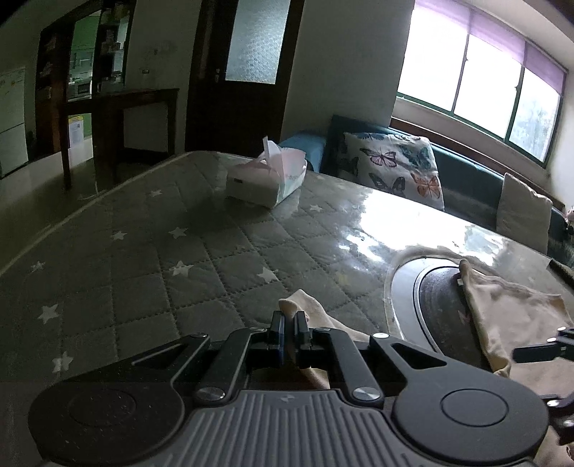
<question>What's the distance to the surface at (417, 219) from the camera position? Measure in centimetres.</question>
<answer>About 46.8 centimetres.</answer>
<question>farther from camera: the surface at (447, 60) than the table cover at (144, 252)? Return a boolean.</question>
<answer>True</answer>
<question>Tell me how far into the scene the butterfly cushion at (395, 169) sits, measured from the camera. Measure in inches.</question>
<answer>About 54.8 inches.</answer>
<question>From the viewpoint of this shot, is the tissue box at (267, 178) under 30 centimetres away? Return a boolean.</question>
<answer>False</answer>
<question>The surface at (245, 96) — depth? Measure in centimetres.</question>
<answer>About 194.7 centimetres.</answer>
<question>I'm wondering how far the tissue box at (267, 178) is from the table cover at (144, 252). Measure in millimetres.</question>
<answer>About 195 millimetres.</answer>
